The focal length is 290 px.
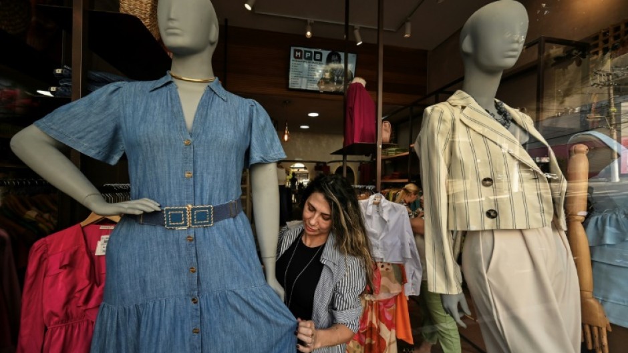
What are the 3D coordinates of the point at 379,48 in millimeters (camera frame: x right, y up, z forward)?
(515, 1004, 2266)

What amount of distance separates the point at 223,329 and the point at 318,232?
30.5 inches

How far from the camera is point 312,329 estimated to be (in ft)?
3.58

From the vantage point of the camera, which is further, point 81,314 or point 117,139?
point 81,314

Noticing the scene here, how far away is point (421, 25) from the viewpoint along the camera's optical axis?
2939 millimetres

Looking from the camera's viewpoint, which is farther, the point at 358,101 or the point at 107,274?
the point at 358,101

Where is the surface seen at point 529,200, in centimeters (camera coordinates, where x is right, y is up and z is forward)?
(81, -9, 109)

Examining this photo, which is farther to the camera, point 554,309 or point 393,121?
point 393,121

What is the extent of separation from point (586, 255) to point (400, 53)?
3480mm

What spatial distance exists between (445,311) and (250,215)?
90cm

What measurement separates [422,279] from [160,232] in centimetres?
176

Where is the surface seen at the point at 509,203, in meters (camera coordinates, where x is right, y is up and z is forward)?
(0.73, -0.10, 1.07)

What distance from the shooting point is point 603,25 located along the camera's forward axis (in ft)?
4.30

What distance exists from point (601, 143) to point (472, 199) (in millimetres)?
791

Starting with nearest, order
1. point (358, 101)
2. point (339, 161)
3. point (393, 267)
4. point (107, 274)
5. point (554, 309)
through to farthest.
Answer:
1. point (107, 274)
2. point (554, 309)
3. point (393, 267)
4. point (358, 101)
5. point (339, 161)

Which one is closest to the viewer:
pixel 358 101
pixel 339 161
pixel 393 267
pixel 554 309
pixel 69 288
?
pixel 554 309

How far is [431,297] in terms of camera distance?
1.88m

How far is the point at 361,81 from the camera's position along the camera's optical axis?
2898 millimetres

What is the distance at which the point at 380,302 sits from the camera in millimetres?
2041

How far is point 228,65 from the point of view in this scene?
13.3 feet

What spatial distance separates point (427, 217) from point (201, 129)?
93 centimetres

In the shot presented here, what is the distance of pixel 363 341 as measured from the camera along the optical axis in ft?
6.61

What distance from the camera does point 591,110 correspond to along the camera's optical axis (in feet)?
4.46
